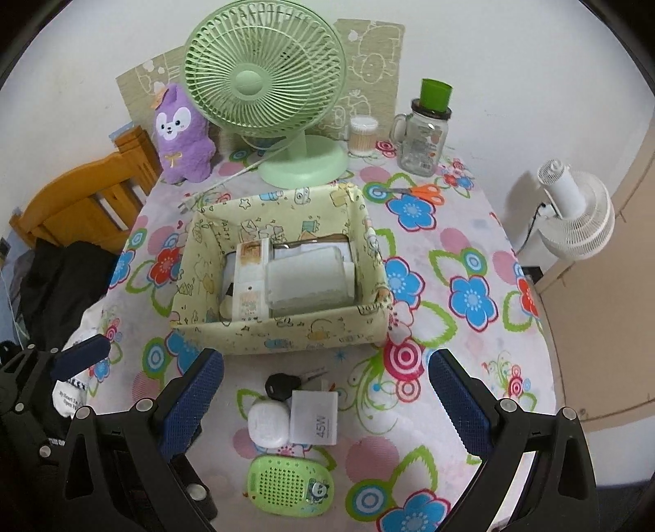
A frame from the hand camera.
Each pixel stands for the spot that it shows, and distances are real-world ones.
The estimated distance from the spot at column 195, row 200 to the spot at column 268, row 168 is 6.0 inches.
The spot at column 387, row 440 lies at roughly 8.9 inches from the camera.
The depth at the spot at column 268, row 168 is 17.1 inches.
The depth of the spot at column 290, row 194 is 10.7 inches.
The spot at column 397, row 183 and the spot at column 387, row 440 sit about 16.0 inches from each other.
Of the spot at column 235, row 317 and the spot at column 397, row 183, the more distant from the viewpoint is the spot at column 397, row 183.
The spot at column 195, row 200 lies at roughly 16.4 inches from the camera.
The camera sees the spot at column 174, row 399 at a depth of 2.8 inches.
